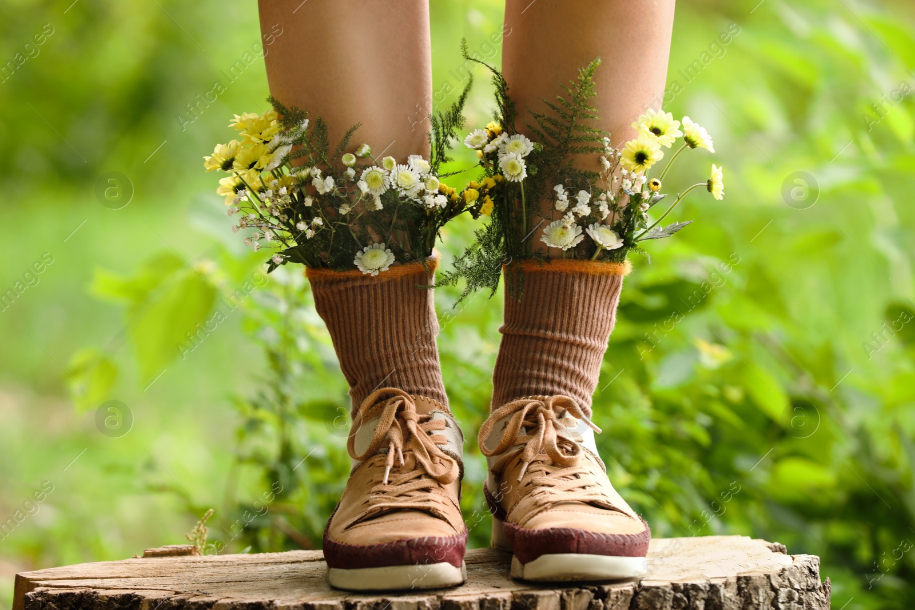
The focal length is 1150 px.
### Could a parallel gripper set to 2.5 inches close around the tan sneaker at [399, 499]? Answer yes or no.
No

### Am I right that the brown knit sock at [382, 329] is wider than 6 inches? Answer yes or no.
No

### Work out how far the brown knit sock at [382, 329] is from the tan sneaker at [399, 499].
5.2 inches

